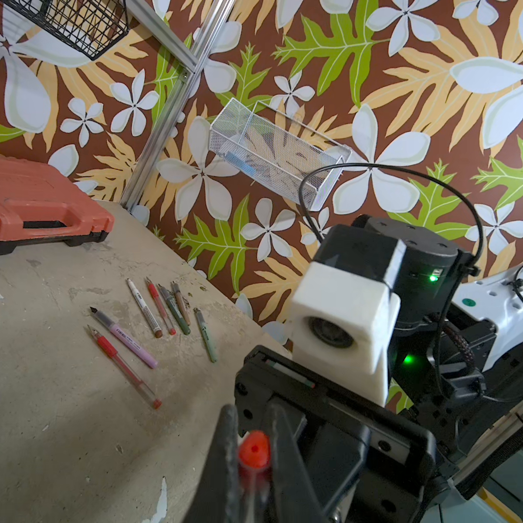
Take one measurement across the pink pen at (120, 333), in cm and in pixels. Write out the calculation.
Actual size ≈ 12.1 cm
Edge pixels: (92, 307), (156, 367)
Apparent size = sqrt((156 - 92)^2 + (367 - 307)^2) = 88 px
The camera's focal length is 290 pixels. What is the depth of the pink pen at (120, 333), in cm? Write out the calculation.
Depth = focal length * actual size / apparent size = 290 * 12.1 / 88 = 39.9 cm
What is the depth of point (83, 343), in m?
0.367
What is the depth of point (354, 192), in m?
0.657
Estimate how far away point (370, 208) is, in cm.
65.0
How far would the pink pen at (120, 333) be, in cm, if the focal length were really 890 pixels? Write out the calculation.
Depth = focal length * actual size / apparent size = 890 * 12.1 / 88 = 122.4 cm
